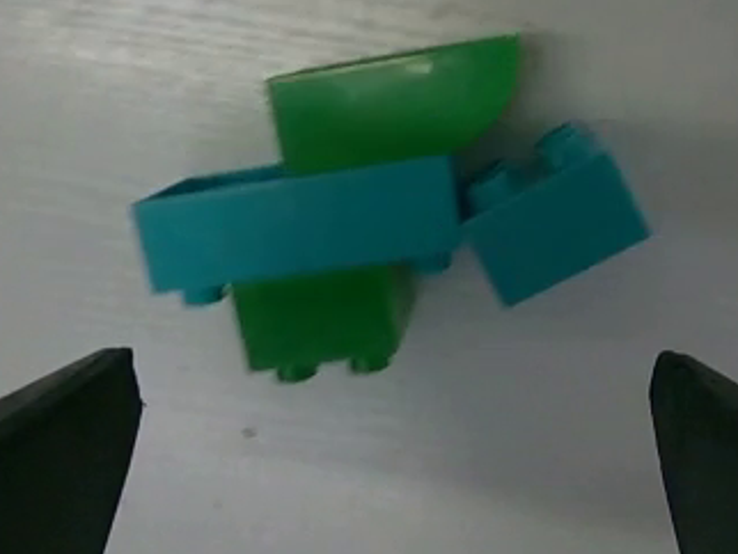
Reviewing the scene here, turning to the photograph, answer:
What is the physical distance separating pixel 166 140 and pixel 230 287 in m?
0.045

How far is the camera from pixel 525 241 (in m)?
0.171

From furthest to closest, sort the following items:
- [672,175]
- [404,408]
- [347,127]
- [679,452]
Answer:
[404,408] → [672,175] → [347,127] → [679,452]

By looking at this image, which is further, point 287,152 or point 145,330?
point 145,330

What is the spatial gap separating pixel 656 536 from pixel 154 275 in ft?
0.438

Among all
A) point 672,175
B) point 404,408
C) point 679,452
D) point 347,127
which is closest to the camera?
point 679,452

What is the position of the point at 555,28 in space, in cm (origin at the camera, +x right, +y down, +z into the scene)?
(4.0, -5.3, 18.8)

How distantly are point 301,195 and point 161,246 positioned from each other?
0.099 ft

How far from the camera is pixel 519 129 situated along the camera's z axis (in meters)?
0.194

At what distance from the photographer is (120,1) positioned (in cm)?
19.9

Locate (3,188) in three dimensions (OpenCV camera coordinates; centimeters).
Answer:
(-8.5, -2.1, 21.5)

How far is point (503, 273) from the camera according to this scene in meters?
0.173

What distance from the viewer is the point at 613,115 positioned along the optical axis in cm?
19.1

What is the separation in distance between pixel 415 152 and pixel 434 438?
7.9 cm

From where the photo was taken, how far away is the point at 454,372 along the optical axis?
212 millimetres

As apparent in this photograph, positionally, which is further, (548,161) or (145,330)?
(145,330)

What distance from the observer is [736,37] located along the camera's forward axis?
0.183 m

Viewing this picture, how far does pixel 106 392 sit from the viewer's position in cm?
13.9

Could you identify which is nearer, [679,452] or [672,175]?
[679,452]

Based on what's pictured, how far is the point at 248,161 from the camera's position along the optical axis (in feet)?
0.672

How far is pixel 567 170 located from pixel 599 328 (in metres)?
0.052

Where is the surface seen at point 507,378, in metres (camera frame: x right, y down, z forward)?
(0.033, 0.024, 0.210)

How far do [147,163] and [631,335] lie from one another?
0.385ft
